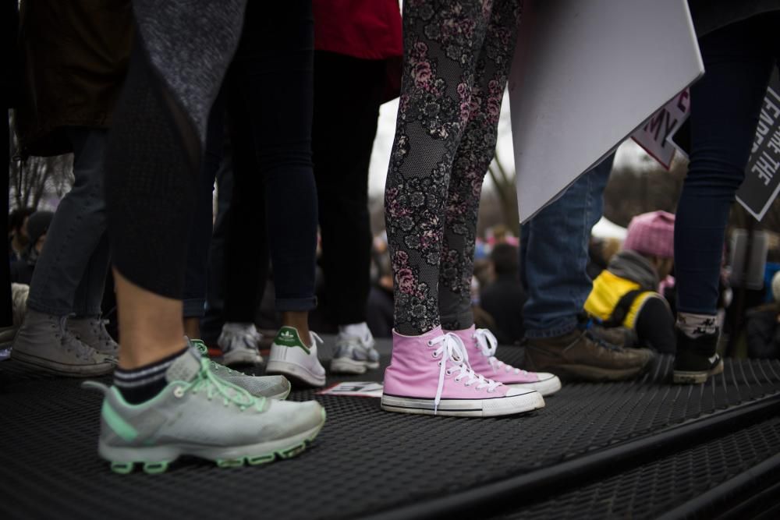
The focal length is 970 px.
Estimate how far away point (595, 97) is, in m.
1.641
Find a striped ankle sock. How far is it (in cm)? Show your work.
Location: (144, 380)
Opposite edges: (121, 392), (186, 351)
Size in the image = √((186 − 121)² + (392 − 351)²) = 77 px
Physical size ≈ 9.6 cm
Distance = focal length × physical size / size in the image = 970 × 9.6 / 77 = 120.9 cm
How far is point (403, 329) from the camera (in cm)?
157.6
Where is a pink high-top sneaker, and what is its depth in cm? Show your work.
Location: (446, 381)
Opposite edges: (390, 364), (541, 406)
Size in the image = √((541 − 390)² + (406 − 364)²) = 157 px
Physical size ≈ 25.0 cm
Distance = focal length × physical size / size in the image = 970 × 25.0 / 157 = 154.5 cm
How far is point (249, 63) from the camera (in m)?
1.752
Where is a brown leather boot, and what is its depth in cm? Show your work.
Location: (585, 359)
Opposite edges: (526, 352), (649, 365)
Size in the image = √((649 − 526)² + (365 − 352)²) = 124 px
Physical size ≈ 25.5 cm
Distance = focal length × physical size / size in the image = 970 × 25.5 / 124 = 199.5 cm
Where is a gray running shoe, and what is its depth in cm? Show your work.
Location: (203, 422)
Opposite edges: (102, 422), (324, 419)
Size in the image = √((324 − 102)² + (422 − 419)²) = 222 px
Physical size ≈ 27.9 cm
Distance = focal length × physical size / size in the image = 970 × 27.9 / 222 = 121.9 cm
